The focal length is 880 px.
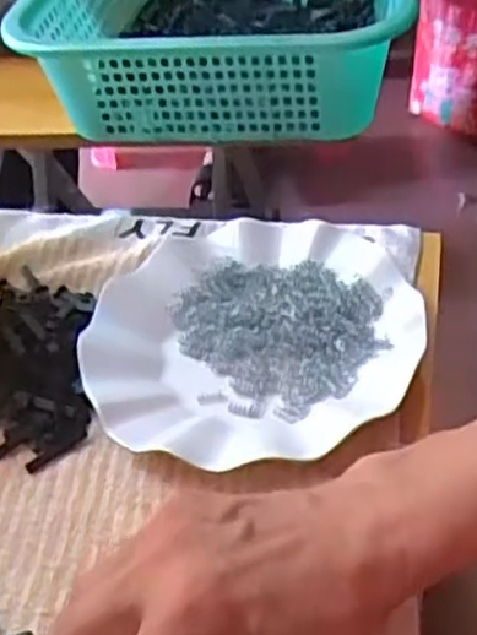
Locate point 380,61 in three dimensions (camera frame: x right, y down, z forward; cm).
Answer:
(9.7, -17.4, 59.0)

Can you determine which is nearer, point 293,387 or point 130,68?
point 293,387

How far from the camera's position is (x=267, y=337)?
19.40 inches

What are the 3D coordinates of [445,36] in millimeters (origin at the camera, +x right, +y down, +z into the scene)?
(358, -486, 1495)

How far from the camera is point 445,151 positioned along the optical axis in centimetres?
156.7

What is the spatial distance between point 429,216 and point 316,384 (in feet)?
3.326

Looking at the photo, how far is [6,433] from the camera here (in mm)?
474

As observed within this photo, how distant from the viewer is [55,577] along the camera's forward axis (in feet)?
1.353

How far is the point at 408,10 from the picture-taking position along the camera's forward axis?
0.584 meters

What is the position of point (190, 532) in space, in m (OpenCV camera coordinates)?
(-0.017, 0.077, 0.324)

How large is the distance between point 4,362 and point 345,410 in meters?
0.188

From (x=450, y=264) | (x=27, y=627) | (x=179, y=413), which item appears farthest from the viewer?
(x=450, y=264)

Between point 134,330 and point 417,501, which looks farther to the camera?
point 134,330

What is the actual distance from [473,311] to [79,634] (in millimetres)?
922

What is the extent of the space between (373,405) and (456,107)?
1204 millimetres

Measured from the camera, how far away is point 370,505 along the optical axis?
341 millimetres

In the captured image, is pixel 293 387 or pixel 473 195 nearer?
pixel 293 387

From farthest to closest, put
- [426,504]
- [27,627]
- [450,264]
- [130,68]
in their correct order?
[450,264], [130,68], [27,627], [426,504]

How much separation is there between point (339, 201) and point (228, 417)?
3.401ft

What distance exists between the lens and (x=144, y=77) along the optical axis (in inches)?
24.75

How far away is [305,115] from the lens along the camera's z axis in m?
0.641

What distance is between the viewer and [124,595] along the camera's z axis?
31.3 cm

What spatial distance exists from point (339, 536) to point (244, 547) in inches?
1.52
